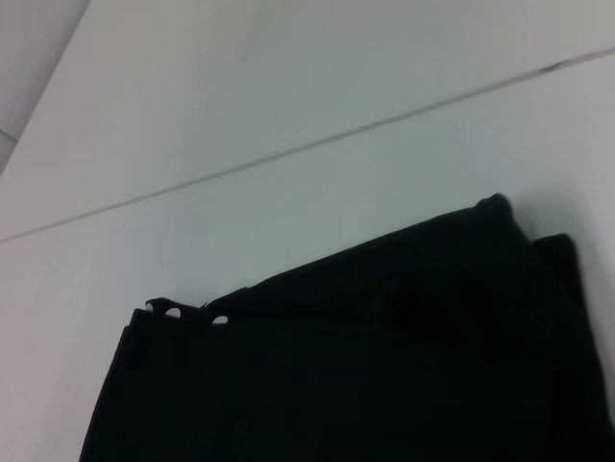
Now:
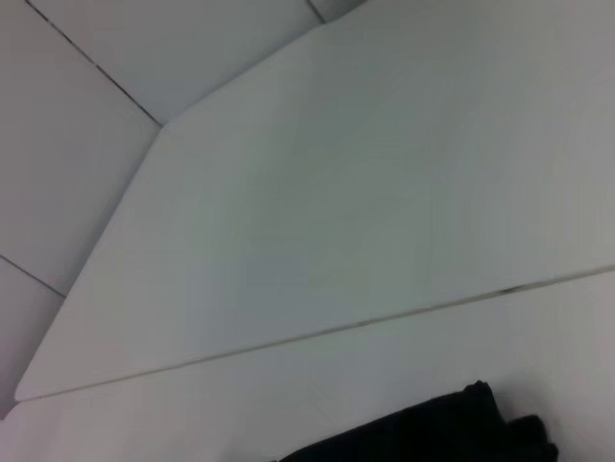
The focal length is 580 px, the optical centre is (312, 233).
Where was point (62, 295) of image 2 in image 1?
[15, 140]
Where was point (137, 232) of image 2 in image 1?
[93, 64]
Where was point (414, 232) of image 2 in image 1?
[425, 21]
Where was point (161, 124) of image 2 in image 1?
out of view
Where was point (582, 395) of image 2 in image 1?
out of view
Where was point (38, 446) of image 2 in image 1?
out of view
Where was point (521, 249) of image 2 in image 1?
[563, 22]
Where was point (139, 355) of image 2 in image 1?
[102, 189]
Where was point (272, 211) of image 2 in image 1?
[248, 22]
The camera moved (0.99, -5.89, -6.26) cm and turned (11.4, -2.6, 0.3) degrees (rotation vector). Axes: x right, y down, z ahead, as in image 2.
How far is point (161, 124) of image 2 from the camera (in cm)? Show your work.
In image 1: out of view, so can't triangulate
Depth by eye ≈ 112.2 cm
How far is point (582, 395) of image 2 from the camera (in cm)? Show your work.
In image 1: out of view, so can't triangulate
Depth by eye ≈ 29.7 cm
